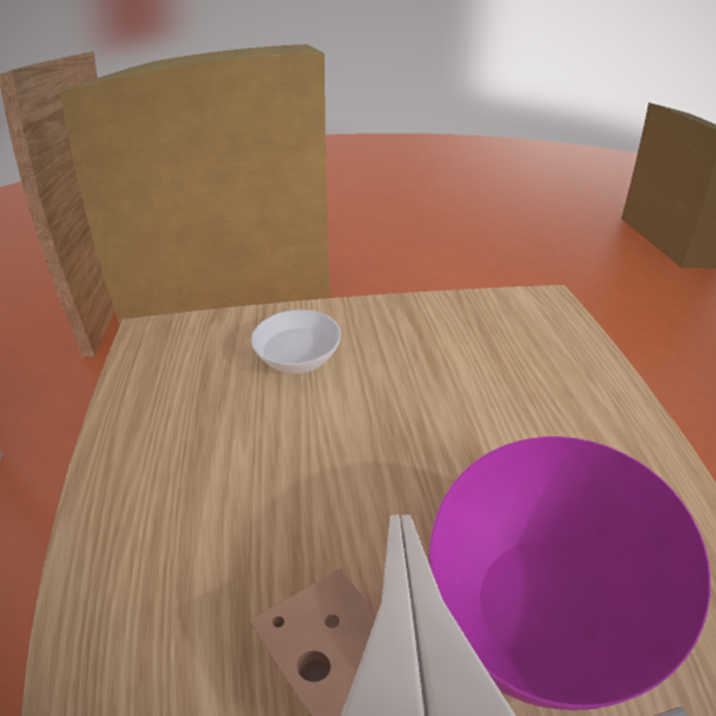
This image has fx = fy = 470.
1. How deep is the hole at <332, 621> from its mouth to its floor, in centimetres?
0.5
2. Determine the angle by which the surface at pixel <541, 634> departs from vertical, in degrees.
90
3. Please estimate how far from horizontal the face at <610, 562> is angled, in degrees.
40
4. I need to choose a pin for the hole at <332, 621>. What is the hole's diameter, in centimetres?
0.8
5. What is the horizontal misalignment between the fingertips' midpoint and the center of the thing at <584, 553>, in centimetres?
10.8
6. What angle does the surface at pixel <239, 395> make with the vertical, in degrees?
90
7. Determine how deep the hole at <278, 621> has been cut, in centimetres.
1.0
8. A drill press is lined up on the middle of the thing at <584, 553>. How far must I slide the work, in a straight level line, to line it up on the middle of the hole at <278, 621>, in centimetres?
16.2
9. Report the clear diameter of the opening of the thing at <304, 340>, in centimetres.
8.1
